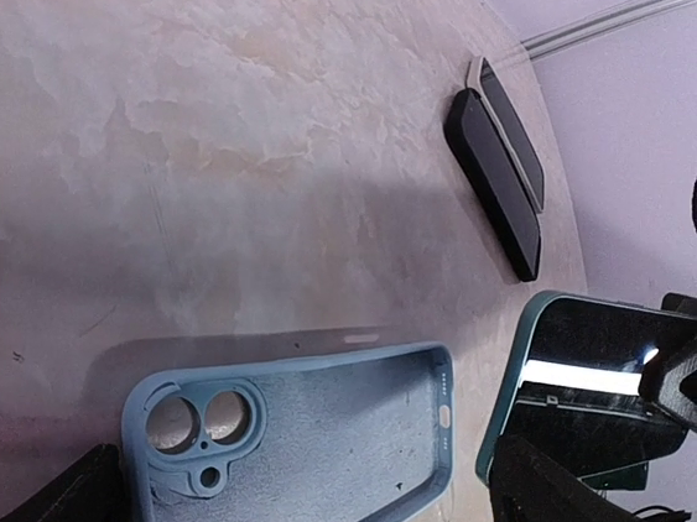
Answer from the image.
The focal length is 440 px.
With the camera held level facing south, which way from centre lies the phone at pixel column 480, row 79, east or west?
West

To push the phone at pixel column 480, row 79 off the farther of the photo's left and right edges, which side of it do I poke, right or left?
Right

